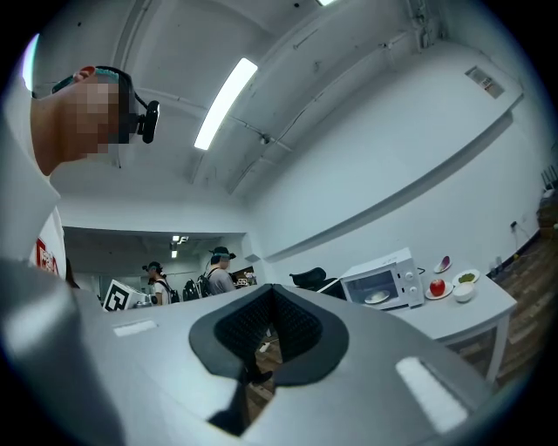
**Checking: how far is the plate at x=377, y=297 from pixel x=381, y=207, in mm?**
1255 mm

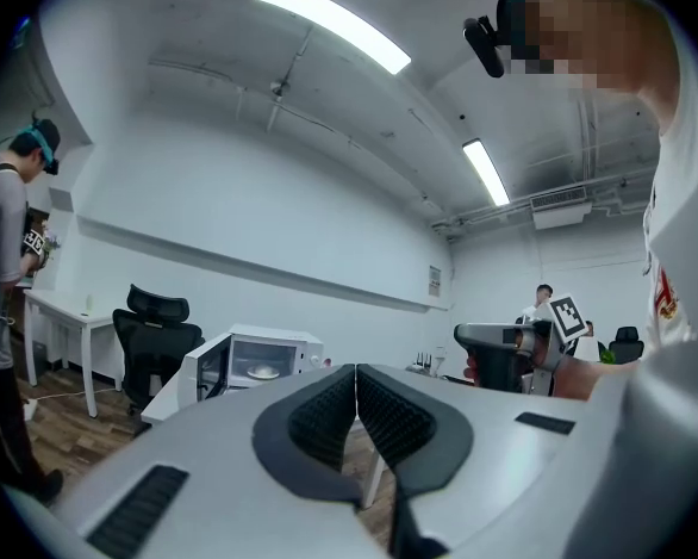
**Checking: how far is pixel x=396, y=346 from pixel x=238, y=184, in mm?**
2972 mm

